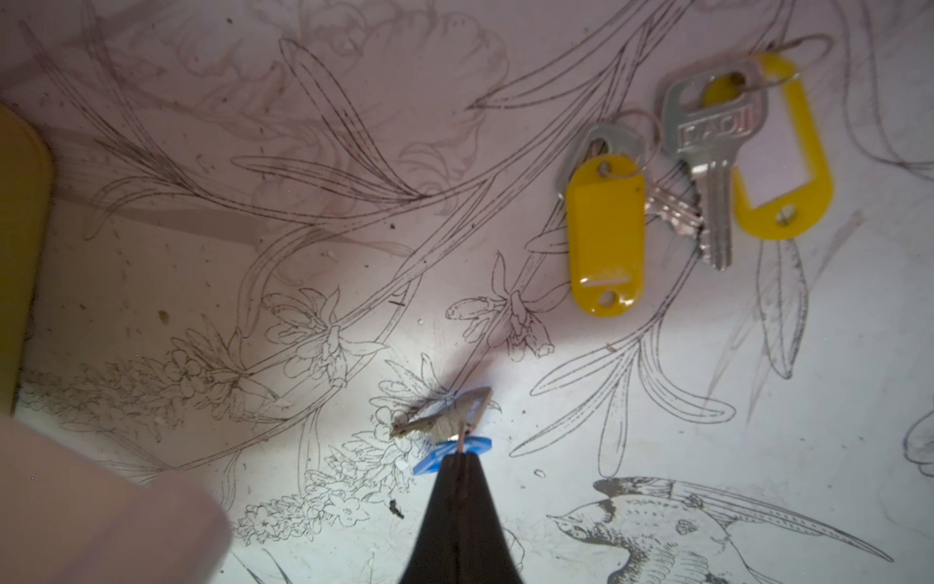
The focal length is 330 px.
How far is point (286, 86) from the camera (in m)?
0.11
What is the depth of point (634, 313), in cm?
11.2
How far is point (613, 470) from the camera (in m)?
0.13
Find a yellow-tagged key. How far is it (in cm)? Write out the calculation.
Pixel: (604, 201)
Endpoints: (605, 155), (605, 316)
Apparent span = 316 - 155 = 161 px
Real span ~ 4.8 cm
Distance from the camera = focal length * real span / apparent span = 330 * 4.8 / 161 = 9.8 cm
